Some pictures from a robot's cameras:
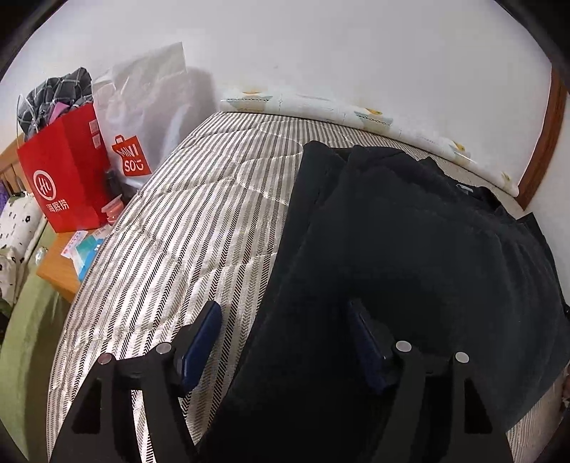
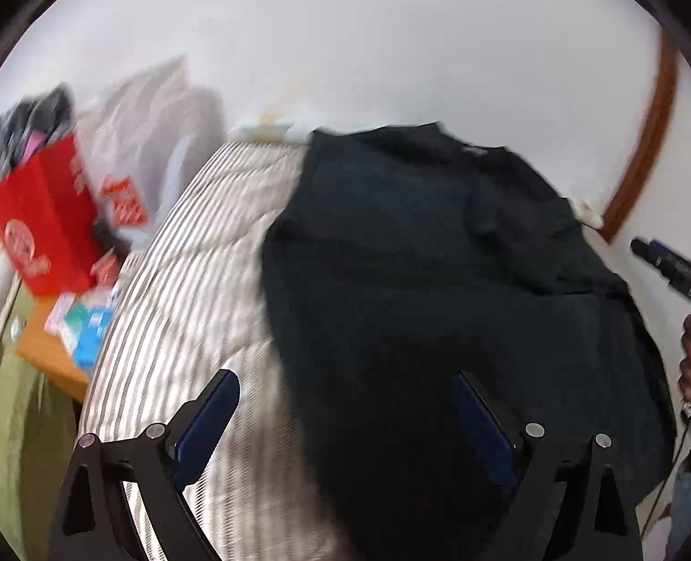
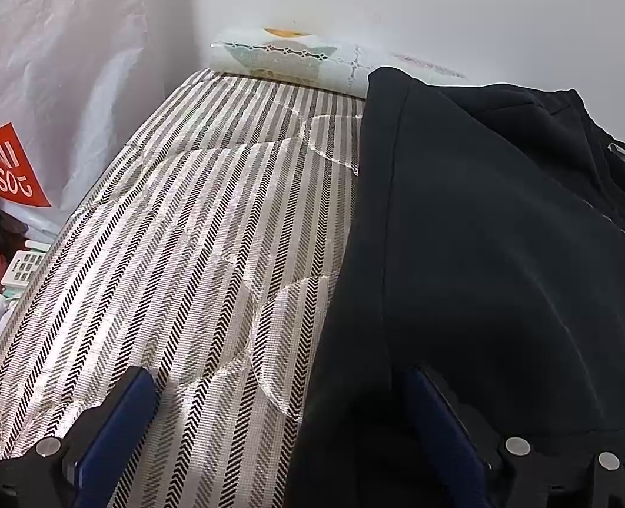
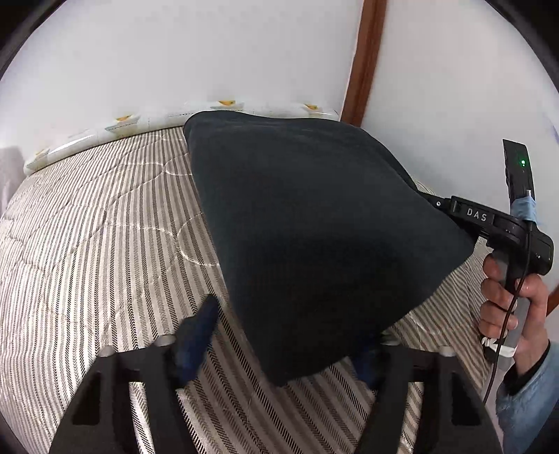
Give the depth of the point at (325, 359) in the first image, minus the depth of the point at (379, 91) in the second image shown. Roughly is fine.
-28 cm
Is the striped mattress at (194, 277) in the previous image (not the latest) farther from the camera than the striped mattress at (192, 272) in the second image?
nope
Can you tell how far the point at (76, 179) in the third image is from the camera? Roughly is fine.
26 cm
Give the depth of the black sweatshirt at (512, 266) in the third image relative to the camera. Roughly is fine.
15 cm
